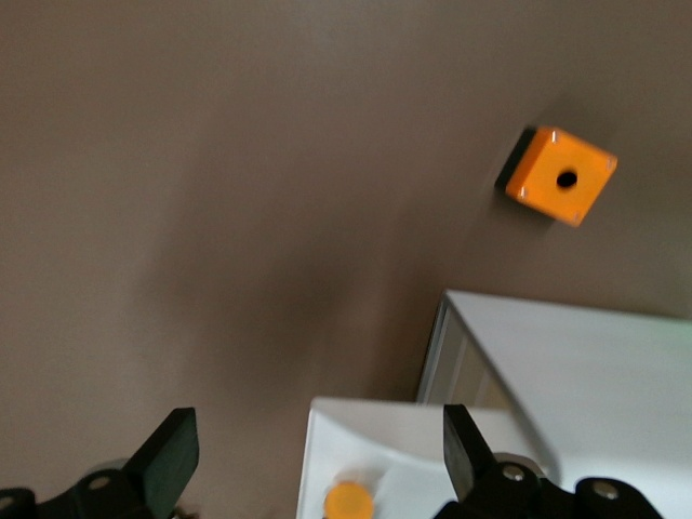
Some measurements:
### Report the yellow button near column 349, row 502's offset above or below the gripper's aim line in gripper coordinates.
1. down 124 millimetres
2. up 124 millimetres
1. down 124 millimetres

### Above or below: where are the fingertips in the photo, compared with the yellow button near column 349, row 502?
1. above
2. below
1. above

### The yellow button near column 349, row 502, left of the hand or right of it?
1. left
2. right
2. right

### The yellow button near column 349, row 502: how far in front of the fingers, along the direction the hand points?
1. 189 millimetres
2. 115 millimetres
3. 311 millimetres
2. 115 millimetres

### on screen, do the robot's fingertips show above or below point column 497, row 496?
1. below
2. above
2. above

